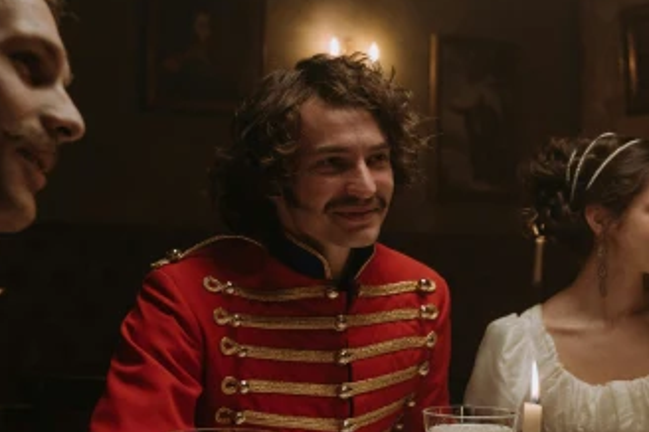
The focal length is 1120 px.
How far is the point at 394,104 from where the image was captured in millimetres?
2946

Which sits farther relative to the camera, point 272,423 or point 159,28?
point 159,28

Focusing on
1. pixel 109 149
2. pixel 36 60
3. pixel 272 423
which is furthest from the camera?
pixel 109 149

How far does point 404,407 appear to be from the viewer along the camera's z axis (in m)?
2.87

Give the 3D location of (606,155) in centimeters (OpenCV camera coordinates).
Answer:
(89, -19, 347)

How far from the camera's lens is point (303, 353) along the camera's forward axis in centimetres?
278

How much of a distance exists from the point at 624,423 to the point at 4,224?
2035 millimetres

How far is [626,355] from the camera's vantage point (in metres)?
3.23

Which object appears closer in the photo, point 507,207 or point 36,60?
point 36,60

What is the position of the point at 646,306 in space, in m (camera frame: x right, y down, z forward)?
(1.00, 0.28, 3.40)

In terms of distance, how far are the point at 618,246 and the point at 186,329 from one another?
1410 millimetres

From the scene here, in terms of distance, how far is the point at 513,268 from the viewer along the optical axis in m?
6.75

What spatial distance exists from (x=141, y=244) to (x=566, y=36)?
2.96 m

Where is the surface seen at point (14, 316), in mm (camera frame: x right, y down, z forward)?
(-1520, 498, 5821)

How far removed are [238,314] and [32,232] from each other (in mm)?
3318

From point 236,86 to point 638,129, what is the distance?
2.32m

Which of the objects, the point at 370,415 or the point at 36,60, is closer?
the point at 36,60

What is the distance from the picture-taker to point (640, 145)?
3430 mm

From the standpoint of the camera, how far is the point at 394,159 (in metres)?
3.06

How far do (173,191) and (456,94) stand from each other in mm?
1827

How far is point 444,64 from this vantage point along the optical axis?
22.3ft

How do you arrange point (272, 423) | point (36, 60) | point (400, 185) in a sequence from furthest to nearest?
point (400, 185)
point (272, 423)
point (36, 60)

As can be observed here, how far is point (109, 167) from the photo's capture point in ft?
20.0
